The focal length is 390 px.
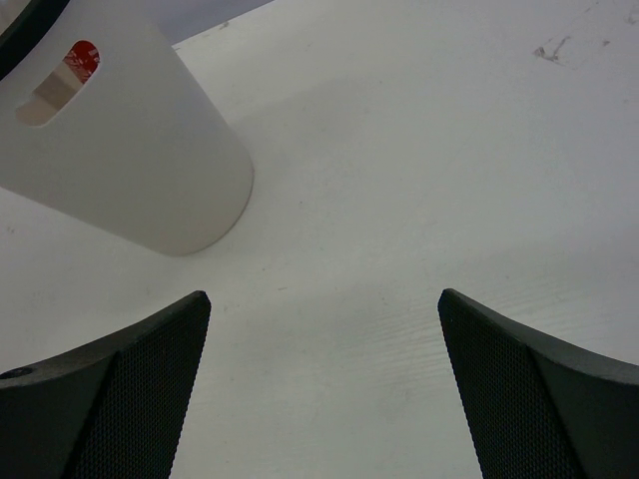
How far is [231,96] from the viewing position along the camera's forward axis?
0.495 metres

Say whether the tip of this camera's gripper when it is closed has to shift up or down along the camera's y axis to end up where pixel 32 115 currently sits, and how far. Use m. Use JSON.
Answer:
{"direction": "up", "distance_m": 0.094}

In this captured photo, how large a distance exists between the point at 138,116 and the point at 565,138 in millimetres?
348

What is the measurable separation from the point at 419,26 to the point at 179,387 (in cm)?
46.0

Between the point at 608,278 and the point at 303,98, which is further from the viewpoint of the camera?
the point at 303,98

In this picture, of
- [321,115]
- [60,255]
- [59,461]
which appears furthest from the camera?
[60,255]

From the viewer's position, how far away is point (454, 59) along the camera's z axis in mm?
408

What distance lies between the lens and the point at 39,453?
63 mm

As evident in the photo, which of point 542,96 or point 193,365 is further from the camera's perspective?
point 542,96

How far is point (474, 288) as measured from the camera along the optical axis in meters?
0.318

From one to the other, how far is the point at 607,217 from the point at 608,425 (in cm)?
30.6

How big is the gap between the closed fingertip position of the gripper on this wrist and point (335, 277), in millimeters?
210

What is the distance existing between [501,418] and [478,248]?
0.248 meters

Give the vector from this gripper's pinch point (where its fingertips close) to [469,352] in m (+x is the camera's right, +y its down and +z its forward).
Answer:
(0.045, 0.015, -0.030)

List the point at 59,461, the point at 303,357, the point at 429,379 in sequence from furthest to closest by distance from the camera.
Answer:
the point at 303,357
the point at 429,379
the point at 59,461

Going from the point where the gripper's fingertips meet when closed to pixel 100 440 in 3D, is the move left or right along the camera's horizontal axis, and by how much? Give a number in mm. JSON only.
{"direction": "left", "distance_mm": 44}

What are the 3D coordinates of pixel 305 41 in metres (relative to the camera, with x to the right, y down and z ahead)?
(-0.028, -0.257, 0.491)

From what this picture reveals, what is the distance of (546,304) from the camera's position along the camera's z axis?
297mm

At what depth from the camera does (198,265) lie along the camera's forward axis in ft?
1.355

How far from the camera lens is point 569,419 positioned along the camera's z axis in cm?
7.0

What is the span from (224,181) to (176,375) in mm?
286

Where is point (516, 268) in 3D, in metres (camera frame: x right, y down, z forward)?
(0.152, 0.019, 0.313)

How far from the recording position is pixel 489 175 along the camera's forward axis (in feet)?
1.147

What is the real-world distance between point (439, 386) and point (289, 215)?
213 mm

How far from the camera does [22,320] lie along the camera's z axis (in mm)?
465

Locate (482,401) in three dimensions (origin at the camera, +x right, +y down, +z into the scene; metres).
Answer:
(0.044, 0.044, 0.110)
